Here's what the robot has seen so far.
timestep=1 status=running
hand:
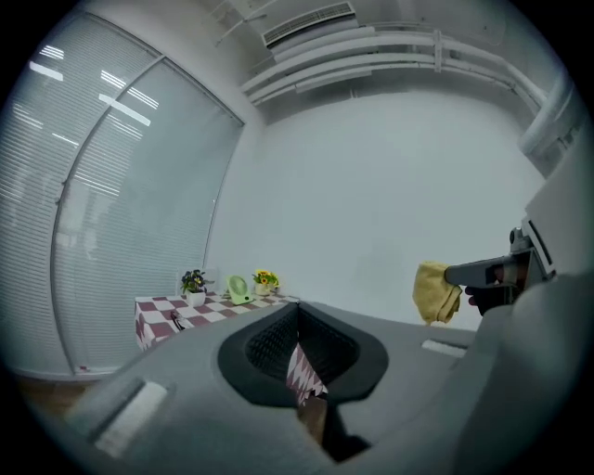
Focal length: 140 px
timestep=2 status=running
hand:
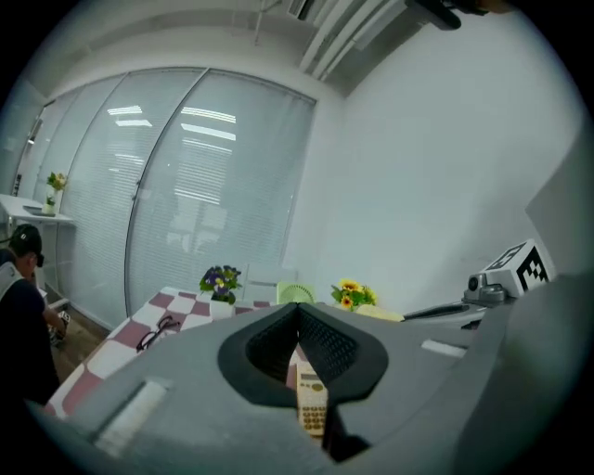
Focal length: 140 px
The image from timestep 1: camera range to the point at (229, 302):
614 millimeters
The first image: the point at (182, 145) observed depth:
755 millimeters
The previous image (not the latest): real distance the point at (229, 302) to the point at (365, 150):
1318 millimeters
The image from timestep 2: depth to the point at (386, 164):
587 millimeters
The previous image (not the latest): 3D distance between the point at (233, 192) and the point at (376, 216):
1194 millimeters
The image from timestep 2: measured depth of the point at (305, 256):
967 millimeters
